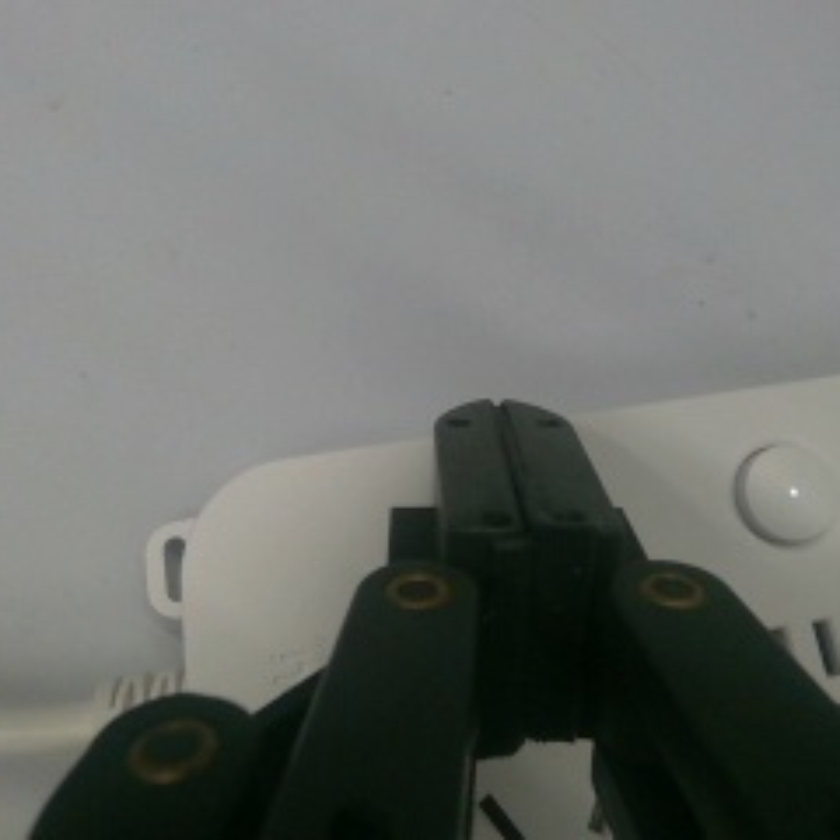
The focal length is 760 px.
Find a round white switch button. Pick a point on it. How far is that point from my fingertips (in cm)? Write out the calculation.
Where the fingertips would meet: pixel (472, 464), depth ≈ 11.2 cm
Round white switch button: pixel (785, 488), depth ≈ 11.7 cm
Ahead = object depth - fingertip depth = 11.7 - 11.2 = 0.5 cm
Right of the fingertips ≈ 4.9 cm
Down from the fingertips ≈ 0.4 cm
Distance = √(ahead² + right² + down²) = √(0.5² + 4.9² + 0.4²) = 4.9 cm
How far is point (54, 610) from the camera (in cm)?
13.6
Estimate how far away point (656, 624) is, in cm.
6.5
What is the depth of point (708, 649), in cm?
6.2
